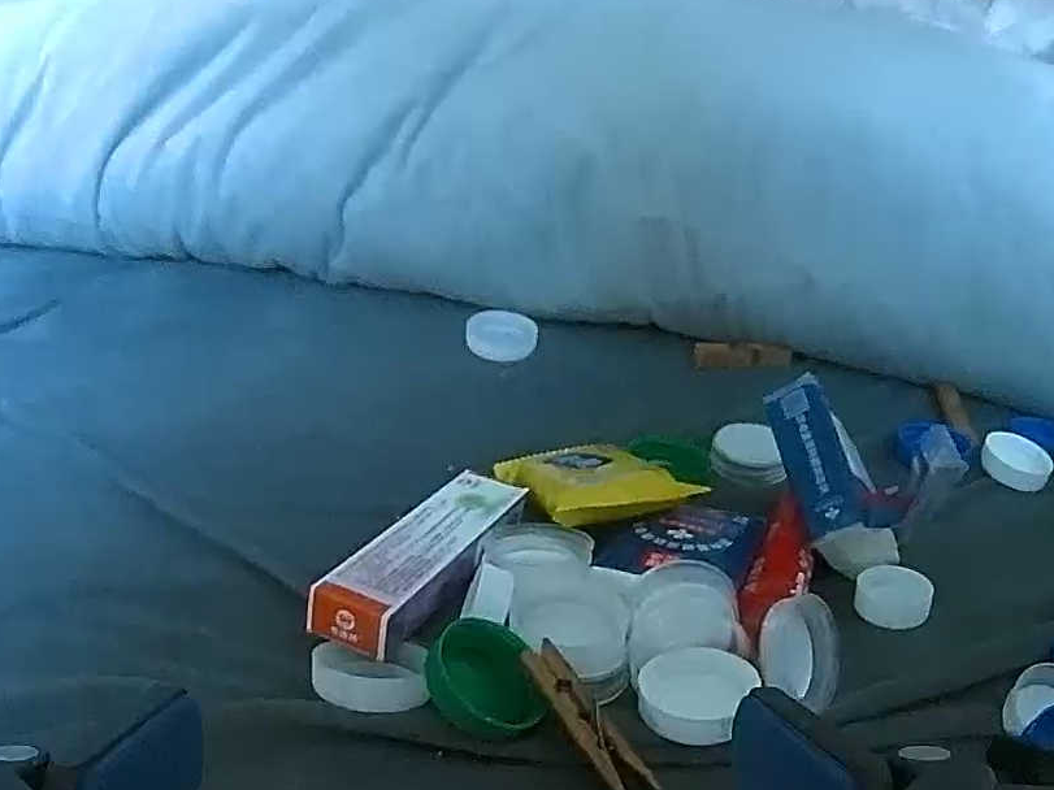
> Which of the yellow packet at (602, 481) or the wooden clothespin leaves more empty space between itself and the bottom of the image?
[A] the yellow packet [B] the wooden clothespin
A
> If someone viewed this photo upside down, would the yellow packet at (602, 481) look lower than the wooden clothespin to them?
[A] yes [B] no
A
